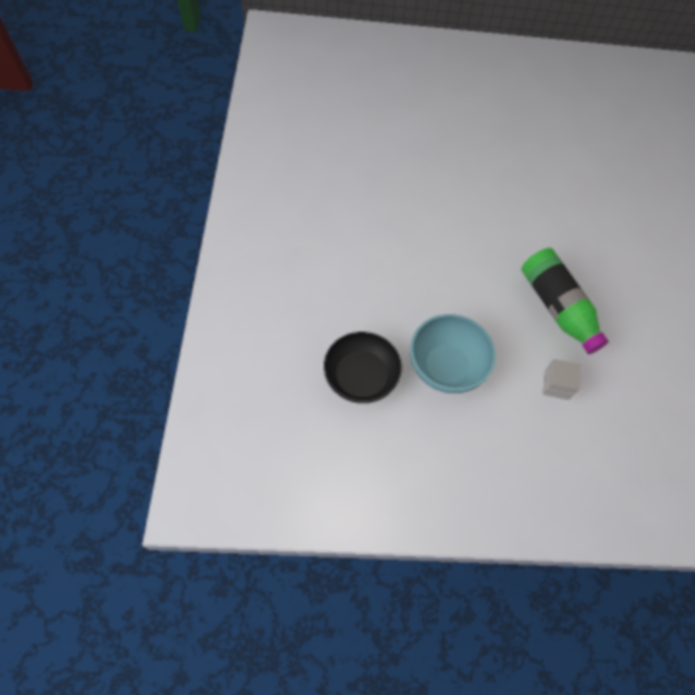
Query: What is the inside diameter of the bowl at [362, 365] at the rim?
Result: 3.5 inches.
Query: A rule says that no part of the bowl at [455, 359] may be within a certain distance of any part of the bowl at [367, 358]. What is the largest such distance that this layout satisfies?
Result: 0.4 inches.
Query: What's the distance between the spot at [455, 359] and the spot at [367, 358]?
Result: 4.3 inches.
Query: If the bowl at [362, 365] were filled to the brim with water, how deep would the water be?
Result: 0.9 inches.
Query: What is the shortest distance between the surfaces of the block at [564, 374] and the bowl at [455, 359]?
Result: 2.8 inches.
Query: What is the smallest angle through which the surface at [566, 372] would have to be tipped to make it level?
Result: 0 deg.
